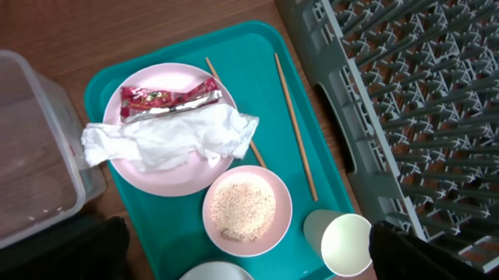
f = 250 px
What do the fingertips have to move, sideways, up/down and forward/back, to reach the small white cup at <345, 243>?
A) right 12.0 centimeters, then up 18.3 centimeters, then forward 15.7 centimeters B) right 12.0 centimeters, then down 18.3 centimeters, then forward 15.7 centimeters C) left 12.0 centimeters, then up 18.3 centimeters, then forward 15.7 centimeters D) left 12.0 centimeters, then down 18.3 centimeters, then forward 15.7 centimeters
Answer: B
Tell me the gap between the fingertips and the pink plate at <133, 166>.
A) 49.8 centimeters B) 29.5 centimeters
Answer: B
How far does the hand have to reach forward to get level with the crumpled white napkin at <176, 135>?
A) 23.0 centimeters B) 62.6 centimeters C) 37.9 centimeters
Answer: A
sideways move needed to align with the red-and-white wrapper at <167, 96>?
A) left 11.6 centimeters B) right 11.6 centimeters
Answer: A
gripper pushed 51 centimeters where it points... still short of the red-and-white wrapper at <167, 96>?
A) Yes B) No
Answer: B
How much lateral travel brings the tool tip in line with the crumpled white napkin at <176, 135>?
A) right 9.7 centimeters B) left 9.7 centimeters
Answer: B
